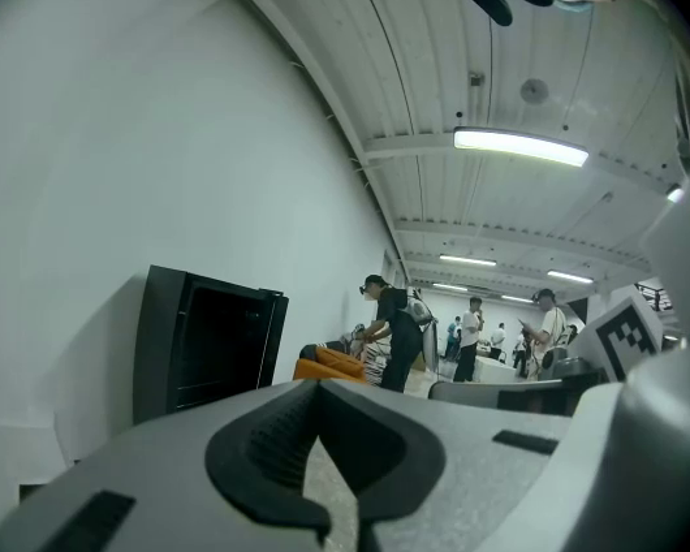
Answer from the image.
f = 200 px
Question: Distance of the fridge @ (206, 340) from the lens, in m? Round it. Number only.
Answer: 0.73

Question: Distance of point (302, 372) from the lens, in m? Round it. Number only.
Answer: 1.53

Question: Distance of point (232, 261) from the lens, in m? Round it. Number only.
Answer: 0.95

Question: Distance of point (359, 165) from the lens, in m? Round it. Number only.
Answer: 2.27

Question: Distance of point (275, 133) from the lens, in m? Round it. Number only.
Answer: 1.08

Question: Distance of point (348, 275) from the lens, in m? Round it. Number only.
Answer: 2.38

